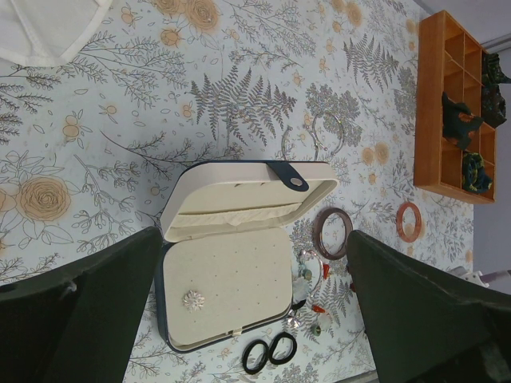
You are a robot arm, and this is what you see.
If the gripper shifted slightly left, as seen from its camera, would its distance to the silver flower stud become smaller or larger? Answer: Smaller.
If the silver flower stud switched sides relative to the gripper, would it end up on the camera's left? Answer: No.
